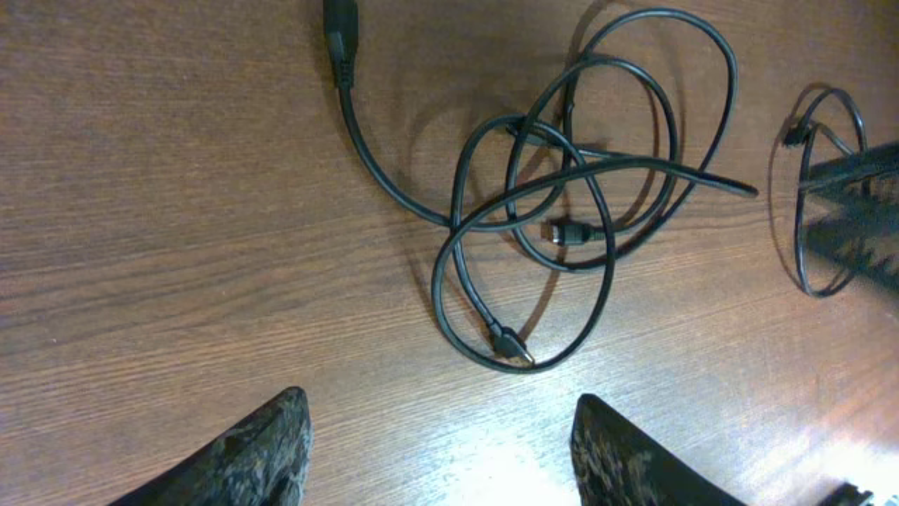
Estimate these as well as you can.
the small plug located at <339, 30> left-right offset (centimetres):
left by 5.4
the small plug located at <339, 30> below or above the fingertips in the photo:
above
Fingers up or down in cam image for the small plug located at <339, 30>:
up
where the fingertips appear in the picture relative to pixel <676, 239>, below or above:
below
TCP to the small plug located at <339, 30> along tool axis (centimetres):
17.4
